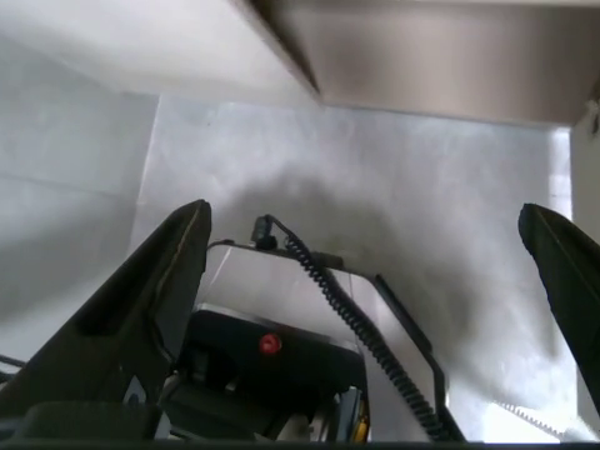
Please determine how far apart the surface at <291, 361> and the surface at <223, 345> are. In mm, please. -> approximately 104 millimeters
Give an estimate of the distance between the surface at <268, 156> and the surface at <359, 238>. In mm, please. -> approximately 259 millimeters
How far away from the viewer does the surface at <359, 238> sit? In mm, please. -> approximately 786 millimeters
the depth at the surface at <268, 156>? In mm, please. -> approximately 870 millimeters
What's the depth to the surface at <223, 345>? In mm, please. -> approximately 592 millimeters
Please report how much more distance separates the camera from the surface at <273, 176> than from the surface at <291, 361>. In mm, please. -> approximately 306 millimeters
